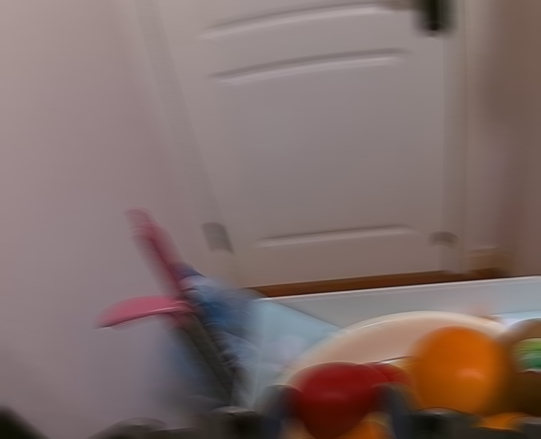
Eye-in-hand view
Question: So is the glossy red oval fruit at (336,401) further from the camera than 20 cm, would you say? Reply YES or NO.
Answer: NO.

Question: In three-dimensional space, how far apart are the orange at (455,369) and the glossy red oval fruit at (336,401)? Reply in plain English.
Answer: Estimated: 12 cm.

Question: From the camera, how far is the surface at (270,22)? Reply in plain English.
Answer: 100 cm, roughly.

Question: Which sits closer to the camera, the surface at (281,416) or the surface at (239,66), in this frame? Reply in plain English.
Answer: That would be the surface at (281,416).

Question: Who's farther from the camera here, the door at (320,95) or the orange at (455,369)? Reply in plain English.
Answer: It would be the door.

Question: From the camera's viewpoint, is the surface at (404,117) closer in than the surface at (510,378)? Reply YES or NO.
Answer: NO.

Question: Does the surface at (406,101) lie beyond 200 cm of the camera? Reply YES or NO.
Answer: NO.

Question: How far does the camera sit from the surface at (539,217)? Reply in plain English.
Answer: 97 cm, roughly.

